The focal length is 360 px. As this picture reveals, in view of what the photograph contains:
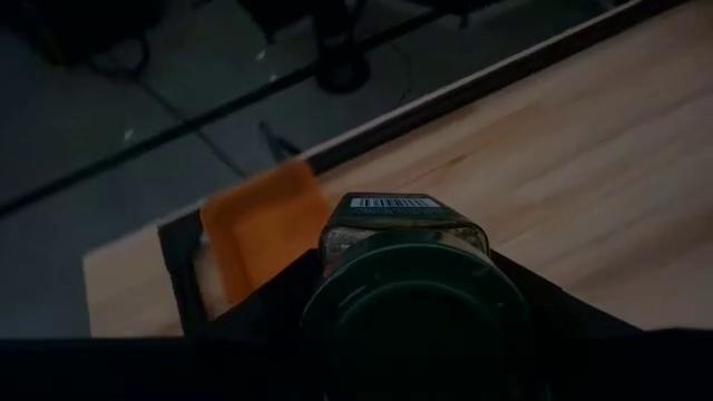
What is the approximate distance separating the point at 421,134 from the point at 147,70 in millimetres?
1889

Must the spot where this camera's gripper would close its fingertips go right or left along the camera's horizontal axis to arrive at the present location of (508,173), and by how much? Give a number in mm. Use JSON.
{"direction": "right", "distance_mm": 171}

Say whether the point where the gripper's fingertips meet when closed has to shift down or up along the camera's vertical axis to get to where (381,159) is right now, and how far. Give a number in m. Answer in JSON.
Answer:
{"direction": "up", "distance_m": 0.076}

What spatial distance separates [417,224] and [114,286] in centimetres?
48.3

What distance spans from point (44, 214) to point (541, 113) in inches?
75.85

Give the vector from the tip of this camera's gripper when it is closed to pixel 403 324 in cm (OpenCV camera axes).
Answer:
(-0.2, 0.2, -4.6)

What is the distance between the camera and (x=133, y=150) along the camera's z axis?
63.93 inches

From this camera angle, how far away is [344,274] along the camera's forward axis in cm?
6.5

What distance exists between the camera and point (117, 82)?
182.8 centimetres

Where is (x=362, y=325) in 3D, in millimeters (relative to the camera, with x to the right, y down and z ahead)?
(1, 21, 63)

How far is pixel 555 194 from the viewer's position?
0.417m

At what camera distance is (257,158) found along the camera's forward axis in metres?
1.511

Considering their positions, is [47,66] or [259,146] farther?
[47,66]

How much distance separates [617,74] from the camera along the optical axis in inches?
18.67

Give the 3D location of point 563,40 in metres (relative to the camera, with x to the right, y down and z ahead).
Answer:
(0.284, -0.227, 0.497)

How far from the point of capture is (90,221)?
1.492 meters

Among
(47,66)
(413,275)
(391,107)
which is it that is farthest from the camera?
(47,66)

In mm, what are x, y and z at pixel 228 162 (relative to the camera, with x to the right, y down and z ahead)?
(-551, -177, 1526)

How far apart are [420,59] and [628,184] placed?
1.370m

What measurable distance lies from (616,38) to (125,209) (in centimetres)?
168.3

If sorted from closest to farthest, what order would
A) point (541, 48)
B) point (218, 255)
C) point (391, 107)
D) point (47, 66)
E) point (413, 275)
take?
point (413, 275) < point (218, 255) < point (541, 48) < point (391, 107) < point (47, 66)

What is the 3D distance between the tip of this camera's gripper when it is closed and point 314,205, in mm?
341

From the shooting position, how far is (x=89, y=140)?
168.4cm

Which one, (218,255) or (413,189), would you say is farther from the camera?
(413,189)

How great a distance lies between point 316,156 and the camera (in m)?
0.468

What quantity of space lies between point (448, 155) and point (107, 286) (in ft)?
1.493
